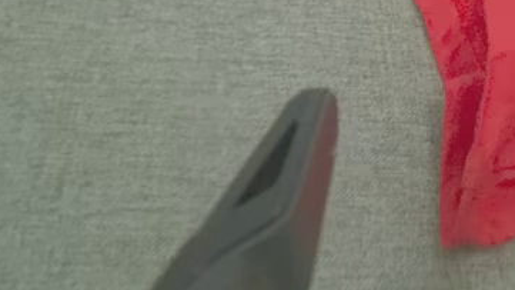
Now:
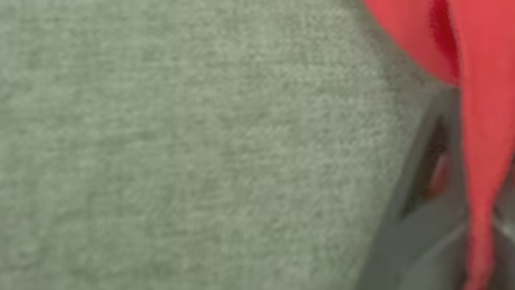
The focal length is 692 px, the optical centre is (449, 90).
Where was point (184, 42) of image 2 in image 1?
[353, 107]
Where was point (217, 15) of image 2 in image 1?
[371, 94]
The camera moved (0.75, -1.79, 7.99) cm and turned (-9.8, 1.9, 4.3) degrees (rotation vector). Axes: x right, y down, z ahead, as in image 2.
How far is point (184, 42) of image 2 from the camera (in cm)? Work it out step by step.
In image 1: (353, 107)
Lens distortion: small
Without the rotation = (353, 107) rotated by (9.8, -1.9, -4.3) degrees = (325, -4)
Parallax in x = 325 - 184 = 141 px
Pixels from centre = 325 - 449 = -124 px
Depth = (focal length * move right - pixels from centre * move ahead) / parallax = (692 * 0.75 - (-124) * 7.99) / 141 = (519 - (-990.76)) / 141 = 1509.76 / 141 = 10.7 cm
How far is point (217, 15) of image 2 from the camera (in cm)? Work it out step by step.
In image 1: (371, 94)
Lens distortion: small
Without the rotation = (371, 94) rotated by (9.8, -1.9, -4.3) degrees = (342, -19)
Parallax in x = 342 - 217 = 125 px
Pixels from centre = 342 - 449 = -107 px
Depth = (focal length * move right - pixels from centre * move ahead) / parallax = (692 * 0.75 - (-107) * 7.99) / 125 = (519 - (-854.93)) / 125 = 1373.93 / 125 = 11.0 cm
